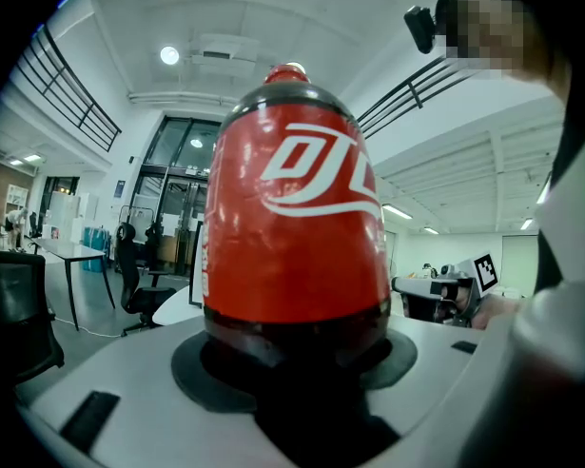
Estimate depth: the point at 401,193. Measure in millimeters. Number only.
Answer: 2564
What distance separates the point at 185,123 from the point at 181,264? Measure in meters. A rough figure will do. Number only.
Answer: 4.04
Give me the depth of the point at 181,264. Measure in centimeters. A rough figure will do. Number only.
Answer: 312
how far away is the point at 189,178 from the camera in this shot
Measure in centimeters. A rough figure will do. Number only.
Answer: 315
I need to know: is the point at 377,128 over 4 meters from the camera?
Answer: No
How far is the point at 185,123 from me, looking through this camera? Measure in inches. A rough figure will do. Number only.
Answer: 118
